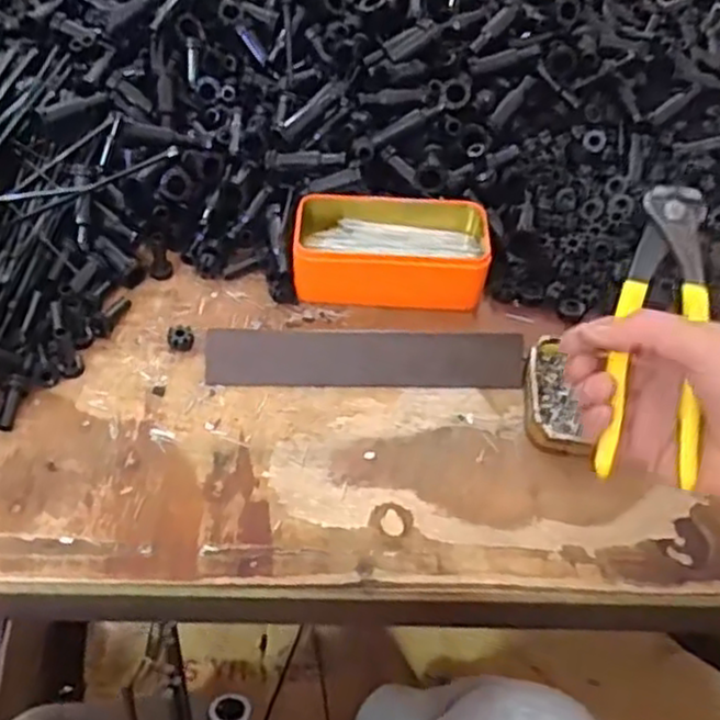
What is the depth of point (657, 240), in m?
0.409
